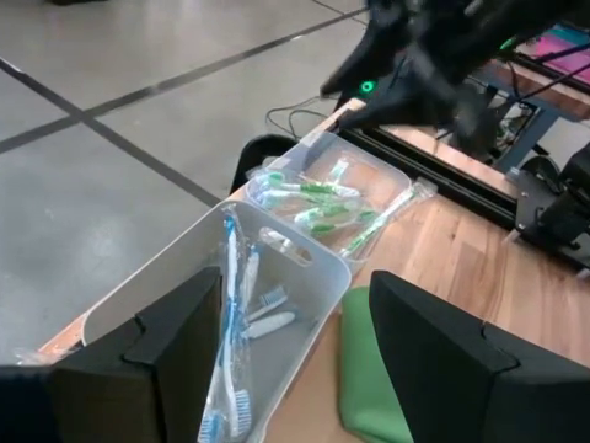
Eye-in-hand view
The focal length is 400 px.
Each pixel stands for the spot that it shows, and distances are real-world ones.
A straight line from point x=207, y=375 to point x=412, y=121 would be 0.294 m long.
Measured point to point, point x=317, y=267 and point x=128, y=268 are 1.178 m apart.
Point x=449, y=324 and point x=65, y=80 are 2.509 m apart.
The distance between the lens and point x=449, y=324 is 0.075 m.
